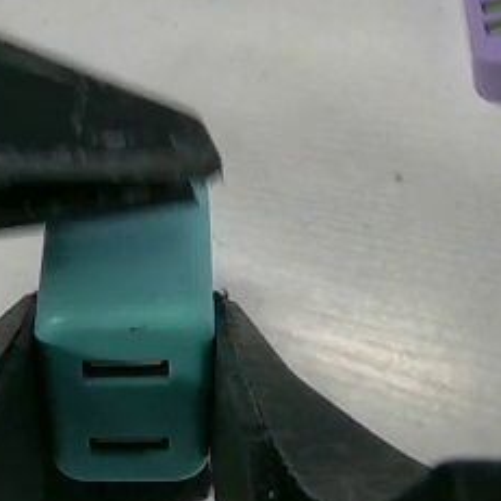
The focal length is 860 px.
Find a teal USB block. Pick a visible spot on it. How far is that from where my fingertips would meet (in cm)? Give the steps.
Where the fingertips would meet: at (129, 323), depth ≈ 14.9 cm
Teal USB block: at (126, 306), depth ≈ 12.0 cm
Ahead = object depth − fingertip depth = 12.0 − 14.9 = -2.9 cm
Right of the fingertips ≈ 0.1 cm
Down from the fingertips ≈ -0.6 cm
Total distance = √(ahead² + right² + down²) = √((-2.9)² + 0.1² + (-0.6)²) = 3.0 cm
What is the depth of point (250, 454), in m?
0.085
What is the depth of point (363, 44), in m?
0.364
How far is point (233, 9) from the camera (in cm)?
39.5
